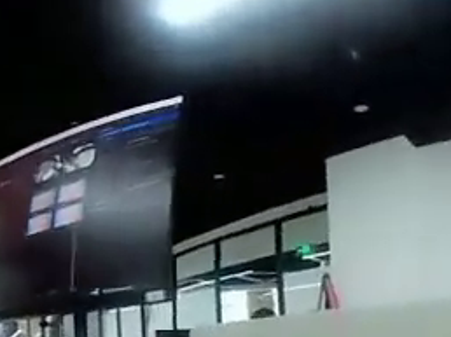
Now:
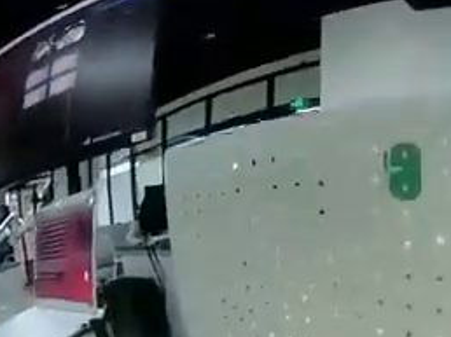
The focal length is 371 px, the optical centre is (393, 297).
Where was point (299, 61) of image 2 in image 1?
[306, 206]
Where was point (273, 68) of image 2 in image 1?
[281, 213]
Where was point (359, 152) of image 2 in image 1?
out of view
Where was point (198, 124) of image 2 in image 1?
[207, 267]
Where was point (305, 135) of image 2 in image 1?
[397, 334]
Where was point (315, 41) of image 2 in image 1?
[321, 184]
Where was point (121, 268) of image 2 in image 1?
out of view
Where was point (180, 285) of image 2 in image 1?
out of view
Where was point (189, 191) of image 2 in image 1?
out of view
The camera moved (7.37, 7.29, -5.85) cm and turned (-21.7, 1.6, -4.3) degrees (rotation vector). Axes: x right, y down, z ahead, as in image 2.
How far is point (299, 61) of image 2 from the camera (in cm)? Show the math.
In image 1: (306, 206)
Lens distortion: too large to triangulate
Estimated depth ~ 331.0 cm
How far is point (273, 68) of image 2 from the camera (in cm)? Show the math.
In image 1: (281, 213)
Lens distortion: too large to triangulate
Estimated depth ~ 345.0 cm
